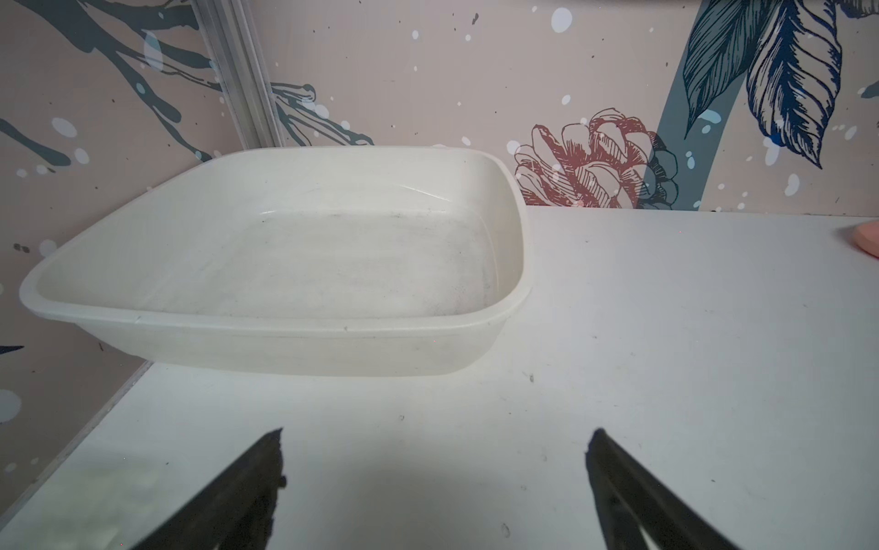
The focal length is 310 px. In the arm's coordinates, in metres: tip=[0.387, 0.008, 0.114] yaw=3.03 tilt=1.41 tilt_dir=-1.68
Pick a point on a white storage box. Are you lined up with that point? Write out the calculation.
White storage box: at (309, 260)
Spot straight below the gripper: (437, 549)
Offset right in the image ≈ -0.141 m
Offset up in the image ≈ 0.240 m
Image right, in the arm's axes = (cos(yaw), sin(yaw)) = (cos(3.03), sin(3.03)) = (-0.994, 0.111)
Image up, in the arm's axes = (-sin(yaw), cos(yaw)) = (-0.111, -0.994)
Move = offset right × image right + offset up × image up = -0.141 × (-0.994, 0.111) + 0.240 × (-0.111, -0.994) = (0.114, -0.254) m
New position = tip + move = (0.387, 0.008) + (0.114, -0.254) = (0.501, -0.246) m
Distance to move = √(0.114² + (-0.254)²) = 0.278 m
Lined up (within 0.02 m)? 0.278 ≥ 0.02, so no
